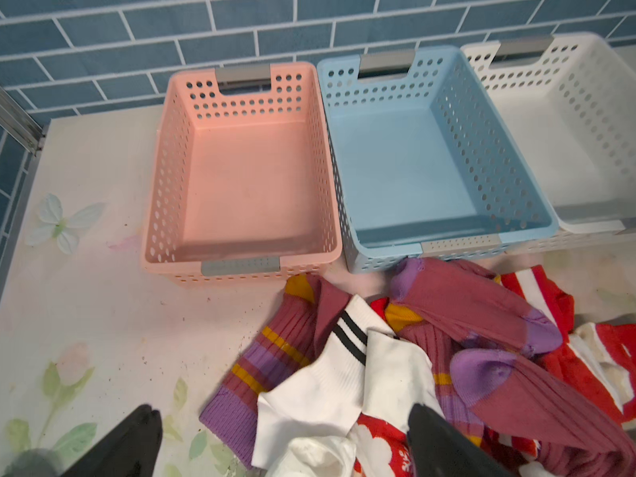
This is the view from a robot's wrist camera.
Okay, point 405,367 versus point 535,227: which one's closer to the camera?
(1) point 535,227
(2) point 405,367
2
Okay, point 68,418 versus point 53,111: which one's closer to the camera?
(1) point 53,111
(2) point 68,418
2
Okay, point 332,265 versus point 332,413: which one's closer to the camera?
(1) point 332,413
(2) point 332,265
1
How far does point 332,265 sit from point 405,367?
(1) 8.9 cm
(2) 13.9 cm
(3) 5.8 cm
2
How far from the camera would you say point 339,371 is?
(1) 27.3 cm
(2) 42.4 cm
1
